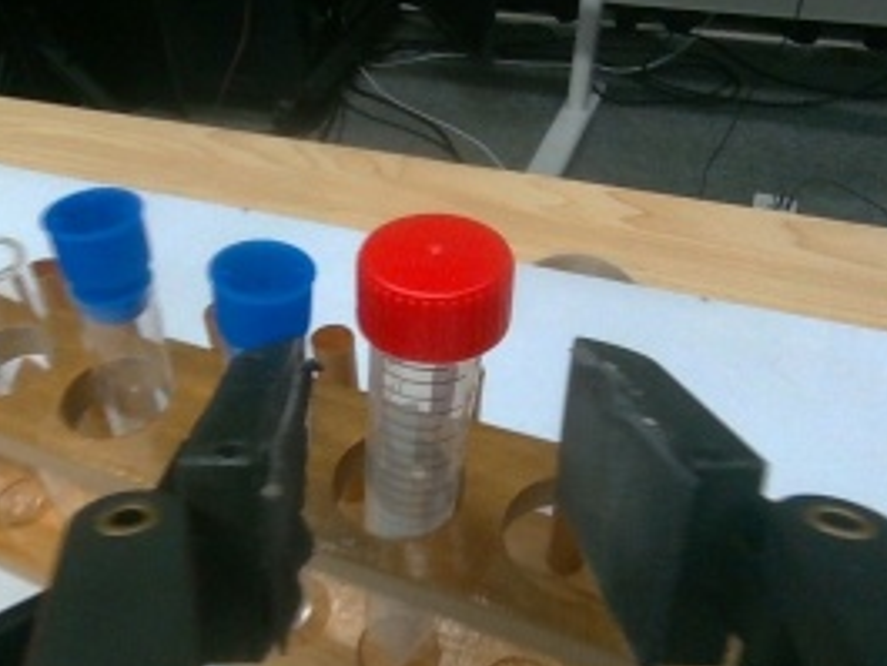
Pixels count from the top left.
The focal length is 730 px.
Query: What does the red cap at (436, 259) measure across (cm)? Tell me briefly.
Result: 1.9 cm, roughly.
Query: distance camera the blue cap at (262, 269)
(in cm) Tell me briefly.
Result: Looks like 11.4 cm.
